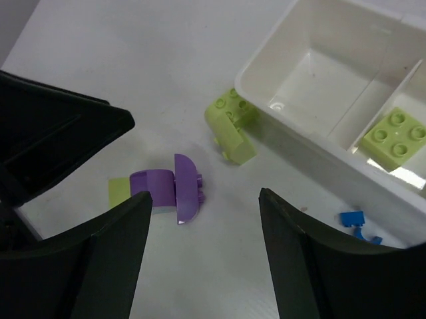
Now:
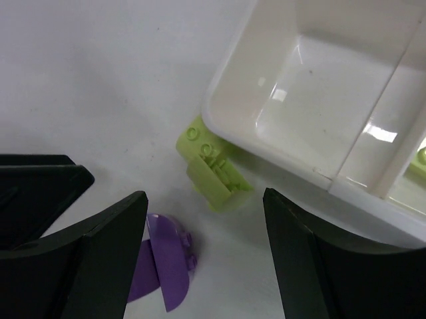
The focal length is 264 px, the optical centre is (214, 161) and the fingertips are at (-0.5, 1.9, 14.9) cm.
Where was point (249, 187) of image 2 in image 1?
[254, 151]
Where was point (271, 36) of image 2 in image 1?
[290, 44]
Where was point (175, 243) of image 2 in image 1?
[193, 177]
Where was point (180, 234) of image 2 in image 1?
[197, 172]
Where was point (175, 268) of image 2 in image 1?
[189, 196]
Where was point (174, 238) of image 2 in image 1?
[193, 174]
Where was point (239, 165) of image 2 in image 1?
[249, 135]
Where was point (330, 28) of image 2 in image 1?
[332, 47]
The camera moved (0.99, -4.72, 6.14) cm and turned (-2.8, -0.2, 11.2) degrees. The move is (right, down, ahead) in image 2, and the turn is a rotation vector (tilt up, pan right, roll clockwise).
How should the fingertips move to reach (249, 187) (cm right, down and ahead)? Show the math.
Match in image 1: (254, 151)
Lens distortion: small
Without the rotation = (254, 151) rotated by (2.8, 0.2, -11.2) degrees = (251, 130)
Disparity in y = 130 - 187 = -57 px
Pixels from centre = 130 - 161 = -31 px
Depth = (focal length · move down - pixels from centre · move ahead) / disparity = (264 · (-4.72) - (-31) · 6.14) / (-57) = (-1246.08 - (-190.34)) / (-57) = -1055.74 / (-57) = 18.5 cm
Right of the camera = (x - centre x) · depth / focal length = (249 - 214) · 18.5 / 264 = 2.5 cm
Down from the camera = (y - centre y) · depth / focal length = (187 - 161) · 18.5 / 264 = 1.8 cm
Offset = (right, down, depth) - fingertips = (2.5, 1.8, 18.5) - (-0.5, 1.9, 14.9) = (3.0, -0.1, 3.6) cm
Between the fingers? no
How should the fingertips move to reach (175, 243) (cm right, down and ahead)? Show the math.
Match in image 1: (193, 177)
Lens distortion: small
Without the rotation = (193, 177) rotated by (2.8, 0.2, -11.2) degrees = (196, 168)
Disparity in y = 168 - 243 = -75 px
Pixels from centre = 168 - 161 = 7 px
Depth = (focal length · move down - pixels from centre · move ahead) / disparity = (264 · (-4.72) - 7 · 6.14) / (-75) = (-1246.08 - 42.98) / (-75) = -1289.06 / (-75) = 17.2 cm
Right of the camera = (x - centre x) · depth / focal length = (175 - 214) · 17.2 / 264 = -2.5 cm
Down from the camera = (y - centre y) · depth / focal length = (243 - 161) · 17.2 / 264 = 5.3 cm
Offset = (right, down, depth) - fingertips = (-2.5, 5.3, 17.2) - (-0.5, 1.9, 14.9) = (-2.0, 3.4, 2.3) cm
Between the fingers? no
